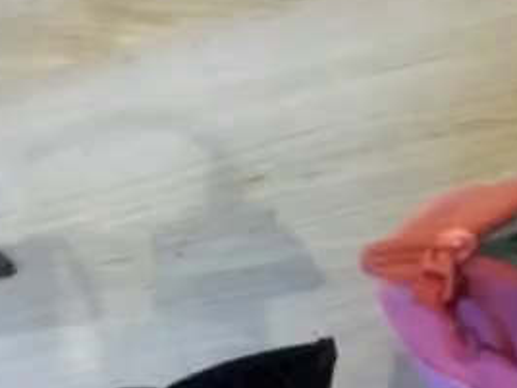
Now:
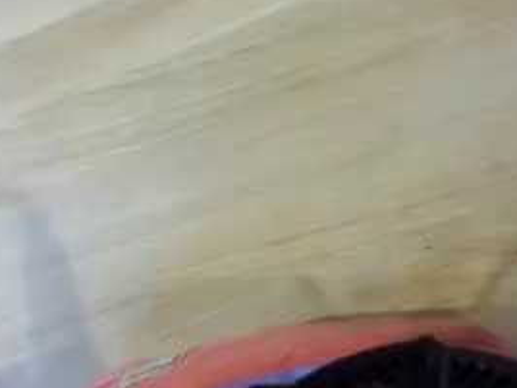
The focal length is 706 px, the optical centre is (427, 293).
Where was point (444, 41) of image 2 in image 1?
out of view
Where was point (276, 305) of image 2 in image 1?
out of view
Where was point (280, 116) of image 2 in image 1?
out of view
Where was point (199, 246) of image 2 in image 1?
out of view
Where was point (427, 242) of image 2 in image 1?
out of view
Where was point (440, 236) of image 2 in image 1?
out of view
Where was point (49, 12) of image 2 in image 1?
out of view
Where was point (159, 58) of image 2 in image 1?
out of view
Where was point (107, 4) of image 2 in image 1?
out of view
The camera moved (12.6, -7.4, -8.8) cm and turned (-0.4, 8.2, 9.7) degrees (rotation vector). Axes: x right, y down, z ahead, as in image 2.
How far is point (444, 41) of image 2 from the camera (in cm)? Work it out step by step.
Same point in image 1: out of view, so can't triangulate
Estimated depth: about 35.5 cm
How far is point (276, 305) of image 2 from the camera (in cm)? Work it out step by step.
Same point in image 1: out of view, so can't triangulate
Estimated depth: about 36.3 cm
